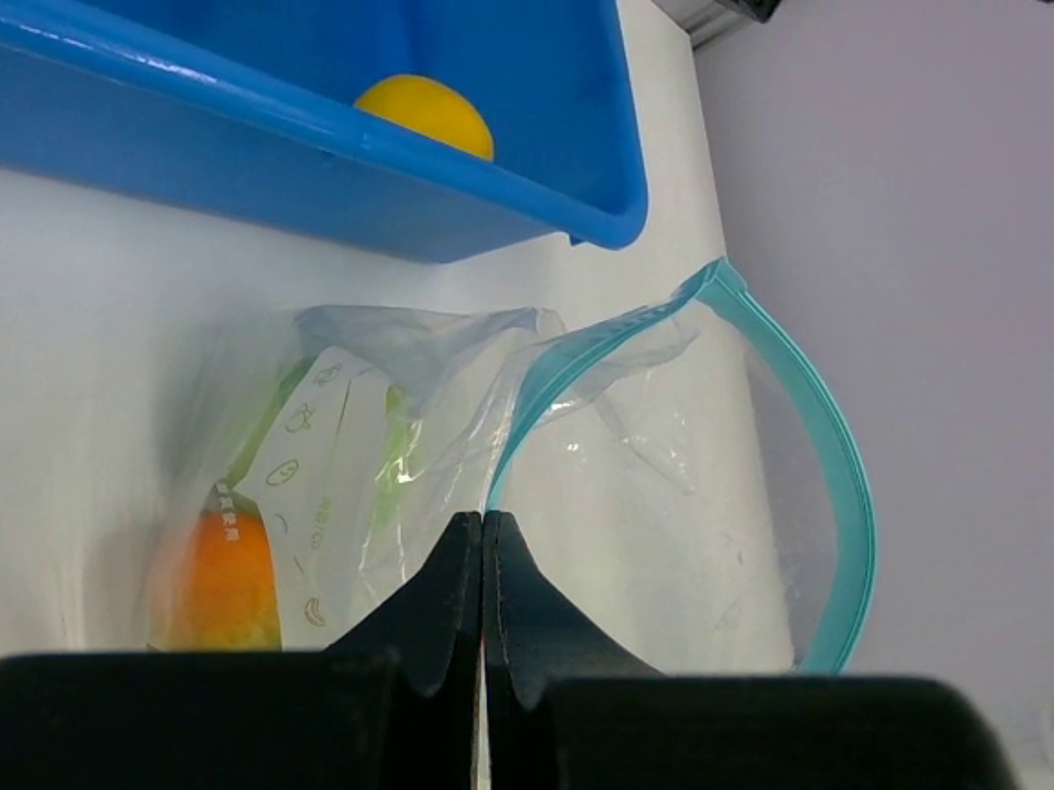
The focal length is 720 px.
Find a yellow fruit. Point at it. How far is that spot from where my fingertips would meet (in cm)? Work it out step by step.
Where the fingertips would meet: pixel (482, 532), depth ≈ 14.9 cm
Yellow fruit: pixel (421, 105), depth ≈ 34.4 cm
Forward = object depth - fingertip depth = 34.4 - 14.9 = 19.5 cm
Right of the fingertips ≈ -2.8 cm
Down from the fingertips ≈ -18.1 cm
Distance = √(forward² + right² + down²) = √(19.5² + (-2.8)² + (-18.1)²) = 26.8 cm
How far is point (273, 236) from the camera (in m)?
0.358
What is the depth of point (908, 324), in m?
0.675
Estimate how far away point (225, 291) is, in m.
0.334
